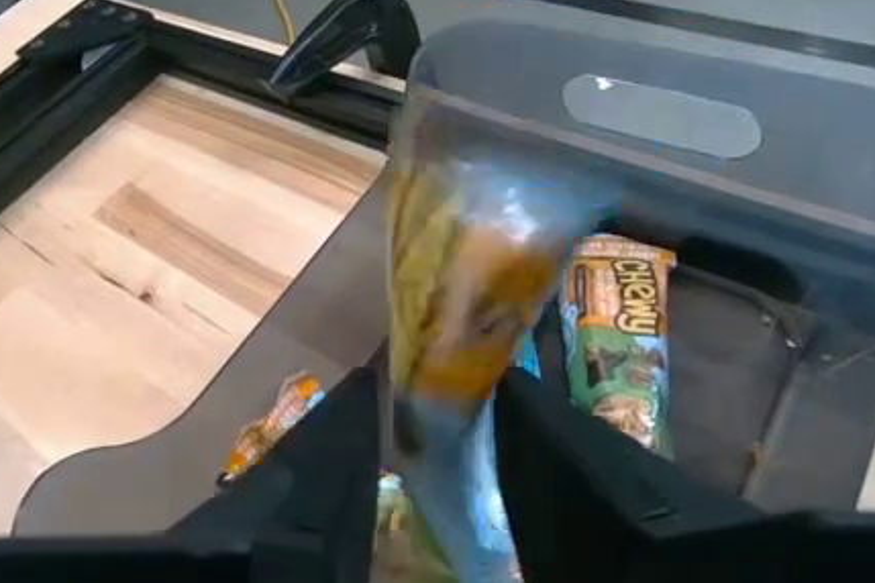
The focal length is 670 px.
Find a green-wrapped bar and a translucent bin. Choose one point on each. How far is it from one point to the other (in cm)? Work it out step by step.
Green-wrapped bar: pixel (621, 351), depth ≈ 18.9 cm
Translucent bin: pixel (851, 153), depth ≈ 16.4 cm
Difference in the image plane ≈ 7.2 cm
Depth difference = 18.9 - 16.4 = 2.5 cm
Straight-line distance = sqrt(difference in the image plane^2 + depth difference^2) = sqrt(7.2^2 + 2.5^2) = 7.6 cm
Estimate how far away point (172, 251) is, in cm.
28.9
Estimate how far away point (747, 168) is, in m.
0.186
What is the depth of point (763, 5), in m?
1.557
